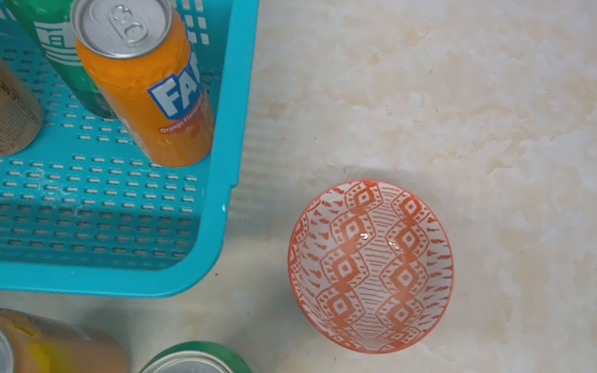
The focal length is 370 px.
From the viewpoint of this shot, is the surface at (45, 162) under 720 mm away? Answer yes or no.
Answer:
yes
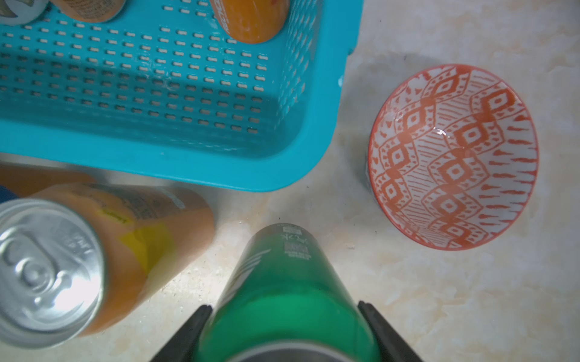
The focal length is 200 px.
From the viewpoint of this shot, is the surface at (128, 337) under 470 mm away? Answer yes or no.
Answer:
yes
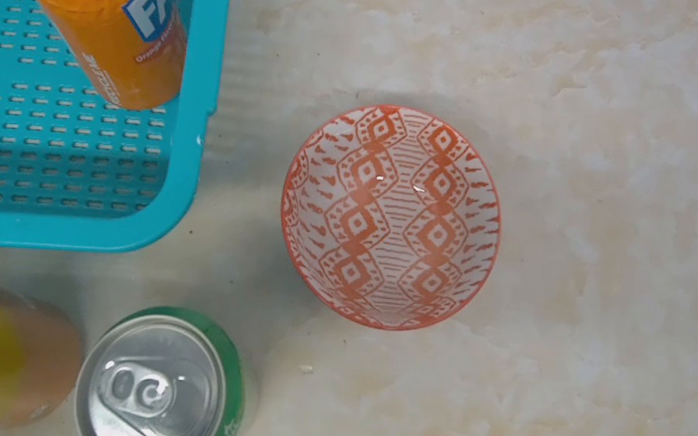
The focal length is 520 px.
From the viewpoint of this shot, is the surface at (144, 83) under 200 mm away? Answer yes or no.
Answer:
no
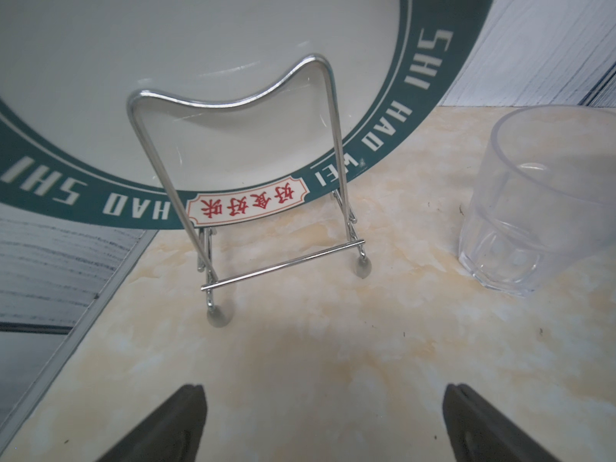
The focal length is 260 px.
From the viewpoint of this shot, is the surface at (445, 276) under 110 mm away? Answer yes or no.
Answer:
no
